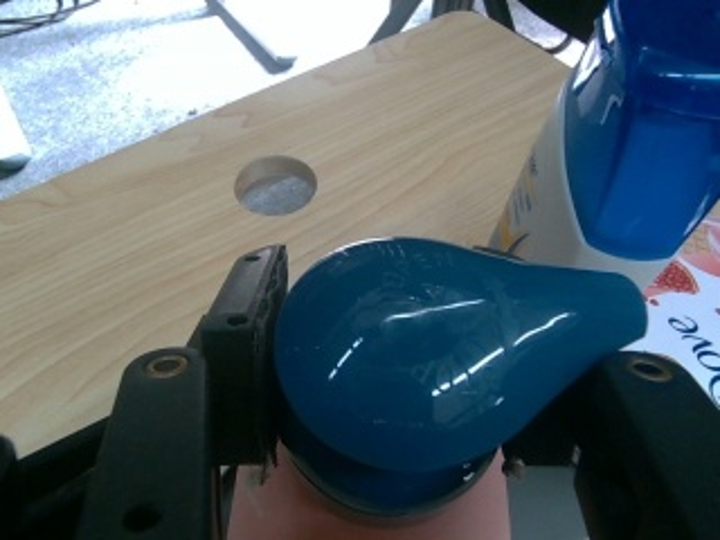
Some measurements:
[request] In this picture, how far from the camera is the teal teardrop cap @ (439, 349), in inches?
[reply] 2.8 inches
[request] As seen in the photo, which lies farther from the camera: point (367, 37) or the blue cap @ (667, 124)?
[reply] point (367, 37)
[request] In this picture, how far from the camera is point (97, 289), in inches?
[reply] 9.8 inches
[request] Which is more close to camera, point (498, 388) or point (95, 28)?
[reply] point (498, 388)
[request] Tell me the distance from the viewpoint to point (30, 82). [inches]
[reply] 50.3 inches
[request] What's the distance from my viewpoint to point (577, 358), in inches?
[reply] 3.0 inches
[request] what depth is point (30, 286) at
[inches]
[reply] 9.7 inches
